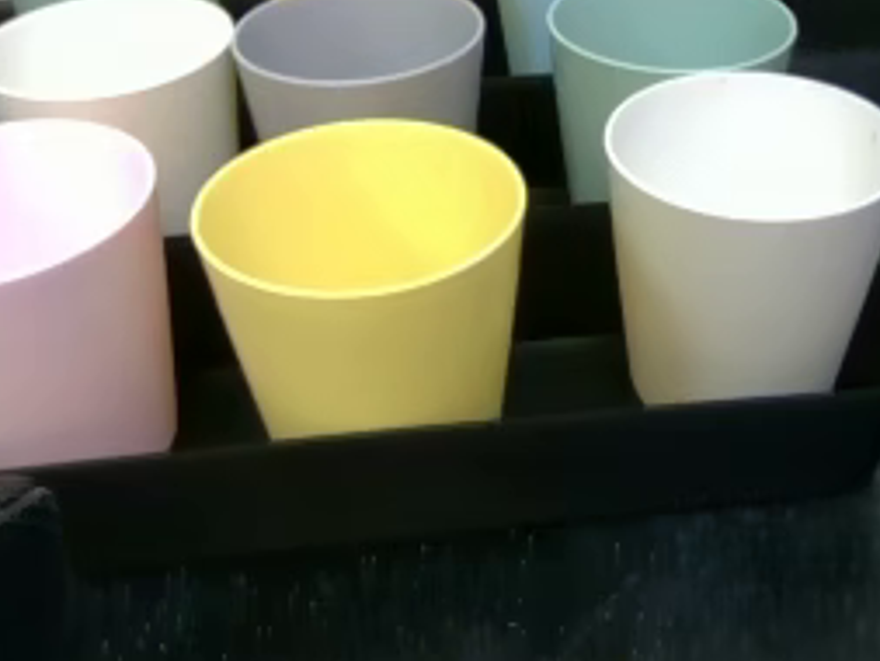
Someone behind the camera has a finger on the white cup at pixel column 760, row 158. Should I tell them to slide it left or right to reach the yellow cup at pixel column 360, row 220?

left

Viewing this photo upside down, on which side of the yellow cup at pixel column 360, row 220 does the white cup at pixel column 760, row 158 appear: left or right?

left

